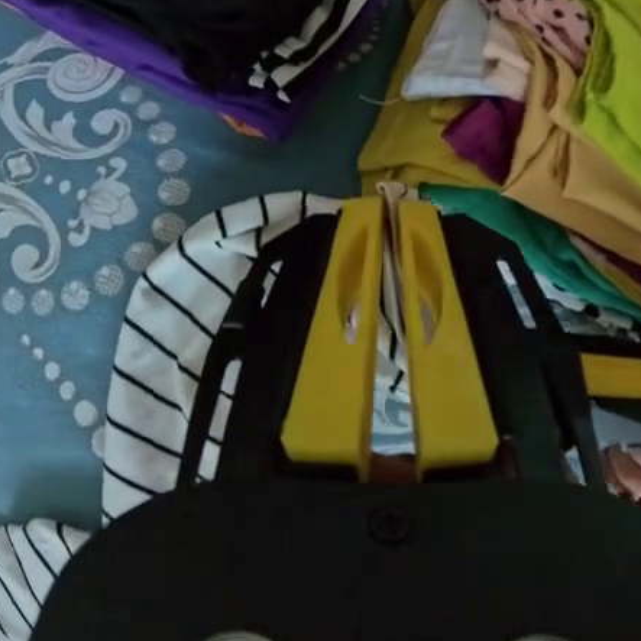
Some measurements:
What is the range offset of the surface at [252, 112] behind the surface at [583, 81]? Answer: That's about 3.6 in.
depth from camera for the surface at [550, 264] Answer: Roughly 12.7 in.
what's the real distance the surface at [183, 84] to the surface at [583, 81] Answer: About 11.7 in.
Along the optical axis, what's the offset from the surface at [251, 80] to the surface at [372, 165]? Answer: I'd say 2.3 in.
Tell me the distance from the viewpoint to the surface at [180, 327]. Answer: I'd say 11.7 in.
Please report the distance between the lens and the surface at [183, 84]. Answer: The surface at [183, 84] sits about 10.7 in away.
What's the 3D distance the surface at [180, 327] to the surface at [372, 165]? Answer: approx 8.1 in
The surface at [252, 112] and the surface at [251, 80]: distance? Answer: That's roughly 1.0 in.
